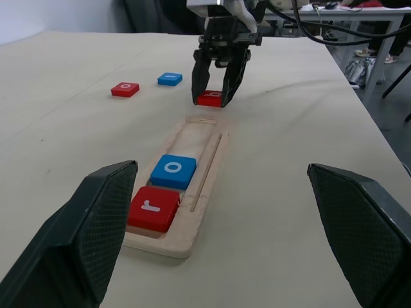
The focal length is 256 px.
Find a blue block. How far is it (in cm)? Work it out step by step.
Pixel: (169, 77)
Edges: (157, 78), (182, 80)
Size in the image = sqrt((182 - 157)**2 + (80 - 78)**2) = 25 px
Real size ~ 3.9 cm
Depth = focal length * real size / size in the image = 256 * 3.9 / 25 = 39.9 cm
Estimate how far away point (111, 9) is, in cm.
107.0
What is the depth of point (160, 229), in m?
0.172
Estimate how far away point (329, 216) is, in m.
0.088
